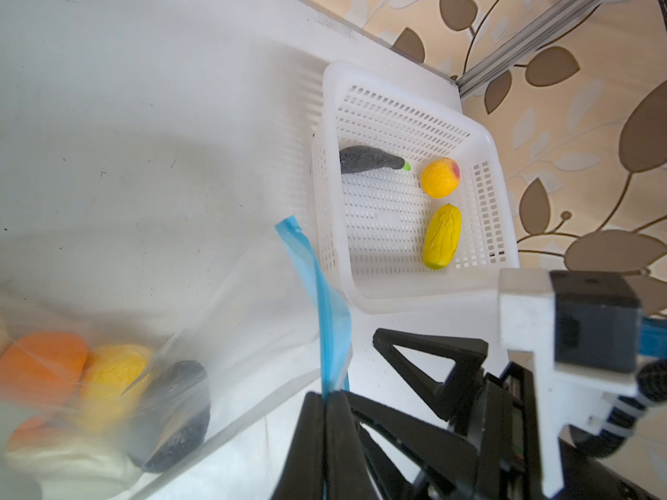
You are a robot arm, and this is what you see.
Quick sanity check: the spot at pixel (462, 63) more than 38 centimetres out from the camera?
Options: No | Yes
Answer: Yes
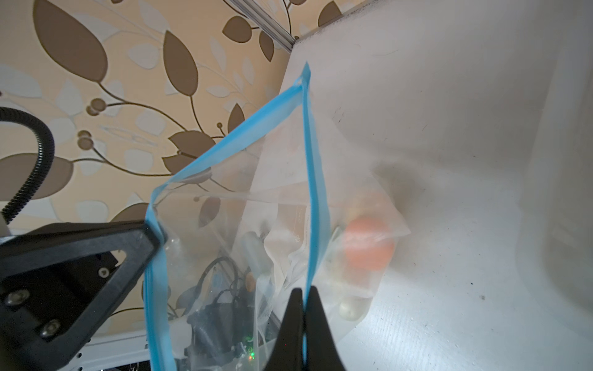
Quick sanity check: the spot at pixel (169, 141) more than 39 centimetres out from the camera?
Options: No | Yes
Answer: Yes
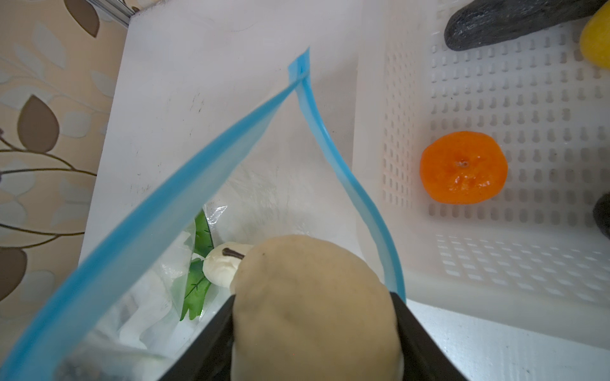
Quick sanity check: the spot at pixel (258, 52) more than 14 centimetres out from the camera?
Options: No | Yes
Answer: Yes
